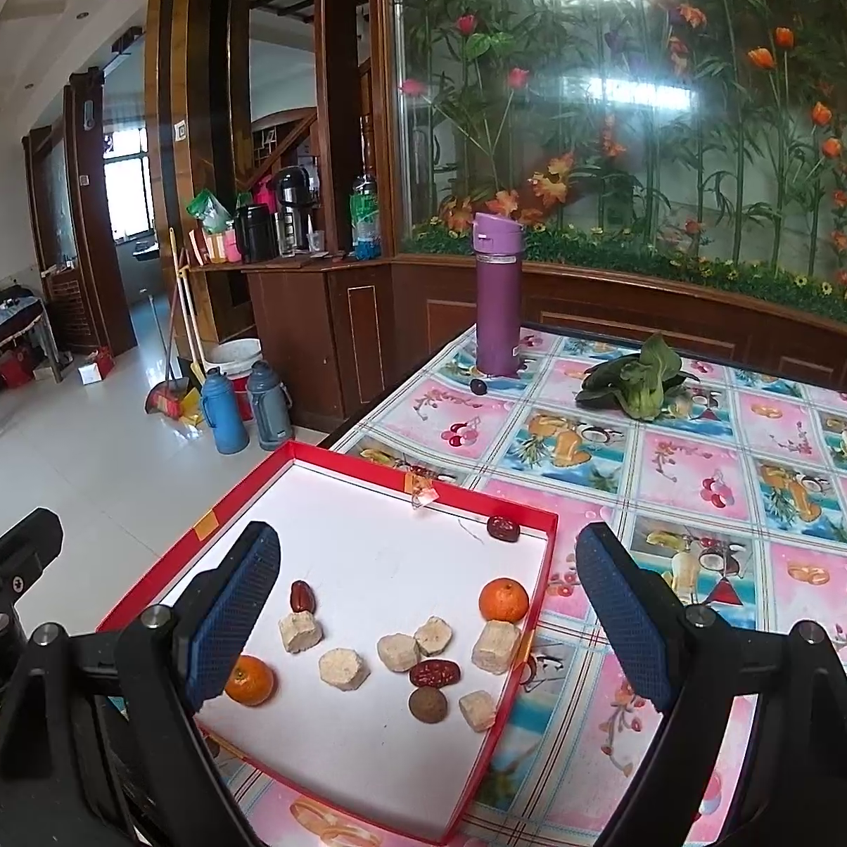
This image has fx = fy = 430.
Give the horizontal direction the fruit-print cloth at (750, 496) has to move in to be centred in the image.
left
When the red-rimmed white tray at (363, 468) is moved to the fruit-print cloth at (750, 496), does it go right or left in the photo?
right
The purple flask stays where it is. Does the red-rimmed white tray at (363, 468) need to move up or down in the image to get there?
up
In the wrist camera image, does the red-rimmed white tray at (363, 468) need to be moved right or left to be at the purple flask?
right
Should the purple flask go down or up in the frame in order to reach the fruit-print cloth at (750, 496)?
down
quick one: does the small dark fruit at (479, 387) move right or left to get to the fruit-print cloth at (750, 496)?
right
